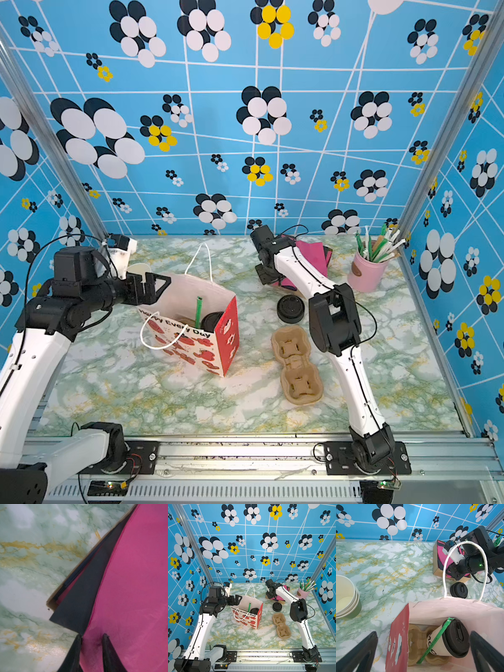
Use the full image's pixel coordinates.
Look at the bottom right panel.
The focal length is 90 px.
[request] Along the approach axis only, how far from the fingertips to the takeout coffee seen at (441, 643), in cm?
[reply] About 8.8 cm, forward only.
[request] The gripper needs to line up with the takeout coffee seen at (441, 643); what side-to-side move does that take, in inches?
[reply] 1.9 in right, more or less.
